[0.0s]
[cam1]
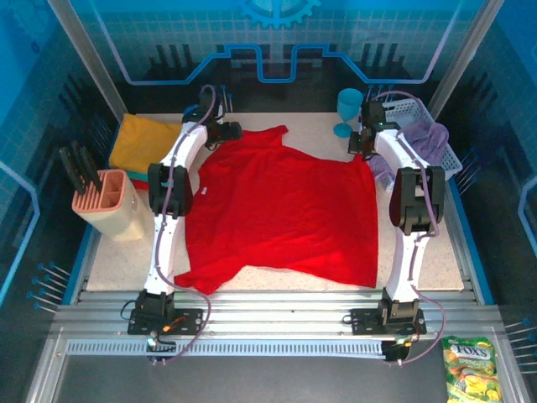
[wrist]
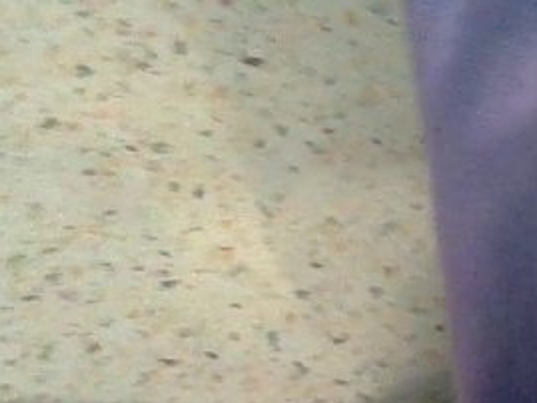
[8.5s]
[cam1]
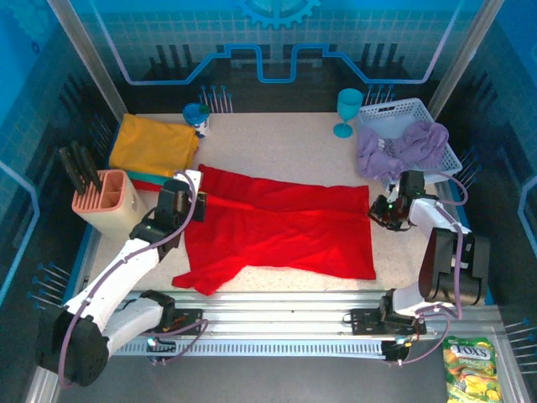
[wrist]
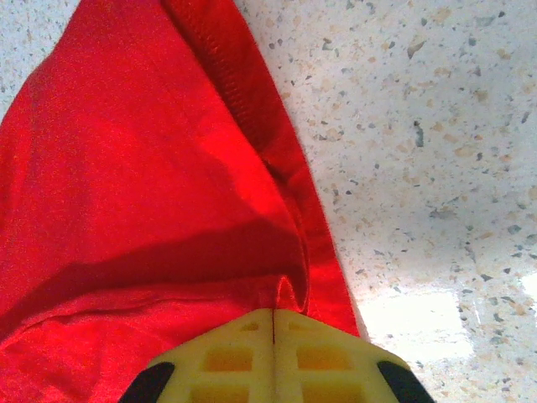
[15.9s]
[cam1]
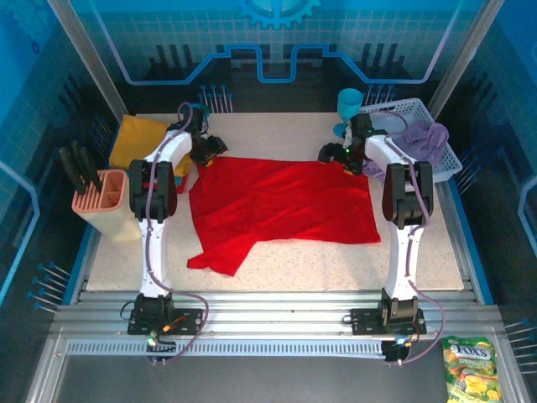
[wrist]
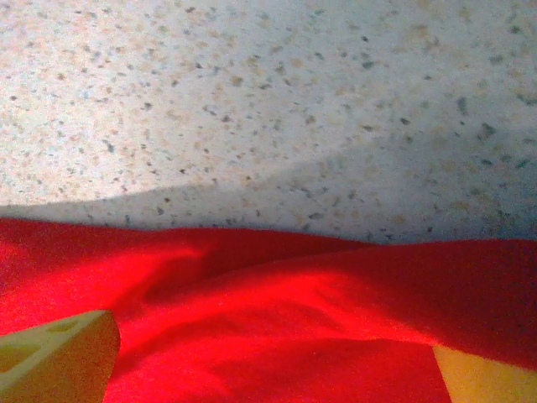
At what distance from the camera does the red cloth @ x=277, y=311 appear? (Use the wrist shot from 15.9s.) Its depth is about 106mm.
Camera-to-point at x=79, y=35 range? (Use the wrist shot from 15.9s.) The point at x=79, y=35 sits about 137mm away.
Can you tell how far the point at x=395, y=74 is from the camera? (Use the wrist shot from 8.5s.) It's roughly 97mm from the lens.
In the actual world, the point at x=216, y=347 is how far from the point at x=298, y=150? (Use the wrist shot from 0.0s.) My estimate is 48mm.
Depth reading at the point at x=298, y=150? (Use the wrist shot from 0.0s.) It's about 181mm away.
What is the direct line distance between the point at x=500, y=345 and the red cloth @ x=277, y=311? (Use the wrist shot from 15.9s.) Roughly 59mm in a straight line.
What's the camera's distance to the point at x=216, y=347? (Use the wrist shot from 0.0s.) 179mm.
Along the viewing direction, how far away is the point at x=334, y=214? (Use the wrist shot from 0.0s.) 177mm or so.
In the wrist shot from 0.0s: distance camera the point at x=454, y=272 I'd estimate 99mm.
